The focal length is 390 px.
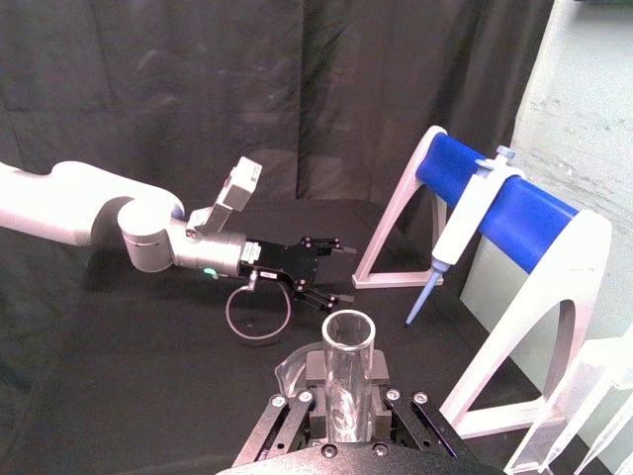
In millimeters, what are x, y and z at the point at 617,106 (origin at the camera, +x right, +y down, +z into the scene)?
(529, -231, 676)

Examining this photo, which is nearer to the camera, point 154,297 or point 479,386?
point 479,386

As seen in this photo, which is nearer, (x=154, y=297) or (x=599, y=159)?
(x=154, y=297)

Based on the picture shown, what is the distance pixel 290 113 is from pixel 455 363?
1.920 ft

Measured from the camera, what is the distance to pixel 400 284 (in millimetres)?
677

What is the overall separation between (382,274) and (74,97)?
674mm

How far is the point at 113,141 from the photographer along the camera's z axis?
79.3 cm

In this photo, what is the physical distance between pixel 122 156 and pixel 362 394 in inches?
32.06

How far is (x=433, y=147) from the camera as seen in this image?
53.7 cm

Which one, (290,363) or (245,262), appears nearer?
(290,363)

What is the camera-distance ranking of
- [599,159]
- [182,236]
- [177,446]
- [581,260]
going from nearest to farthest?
1. [581,260]
2. [177,446]
3. [182,236]
4. [599,159]

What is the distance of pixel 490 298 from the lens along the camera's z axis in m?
1.008

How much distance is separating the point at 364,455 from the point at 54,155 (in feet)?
2.972

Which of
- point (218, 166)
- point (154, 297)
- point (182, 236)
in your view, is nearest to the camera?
point (182, 236)

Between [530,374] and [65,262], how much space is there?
112.4 centimetres

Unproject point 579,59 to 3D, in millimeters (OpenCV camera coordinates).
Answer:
(505, -343, 740)

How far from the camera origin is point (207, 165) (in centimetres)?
85.8

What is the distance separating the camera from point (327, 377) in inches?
6.25

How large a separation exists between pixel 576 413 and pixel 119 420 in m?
0.445

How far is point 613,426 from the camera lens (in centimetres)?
31.6

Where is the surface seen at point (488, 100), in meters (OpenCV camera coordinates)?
(0.370, -0.296, 0.830)

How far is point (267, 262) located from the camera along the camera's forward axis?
49.0cm

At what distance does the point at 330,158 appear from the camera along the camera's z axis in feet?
3.003
